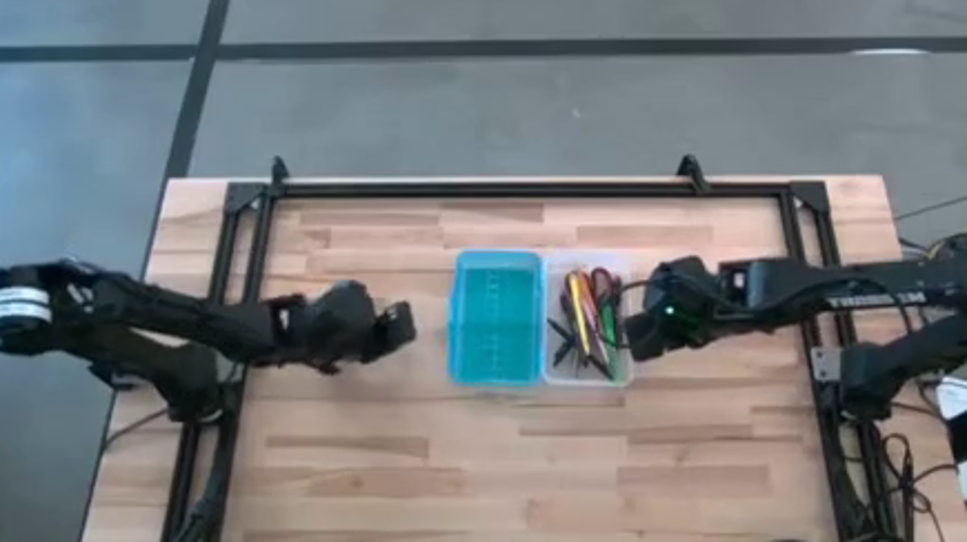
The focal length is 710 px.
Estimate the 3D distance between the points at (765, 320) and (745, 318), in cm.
2.1
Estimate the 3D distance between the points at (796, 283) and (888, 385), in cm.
24.1
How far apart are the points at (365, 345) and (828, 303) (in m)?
0.582
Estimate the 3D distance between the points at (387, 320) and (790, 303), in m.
0.506
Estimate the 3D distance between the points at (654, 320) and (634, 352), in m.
0.048
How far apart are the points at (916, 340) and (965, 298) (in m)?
0.169
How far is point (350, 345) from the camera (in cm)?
95.0
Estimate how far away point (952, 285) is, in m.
0.676
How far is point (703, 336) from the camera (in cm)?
88.7
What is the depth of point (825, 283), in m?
0.748
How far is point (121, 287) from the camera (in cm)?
72.1
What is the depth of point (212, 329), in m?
0.796
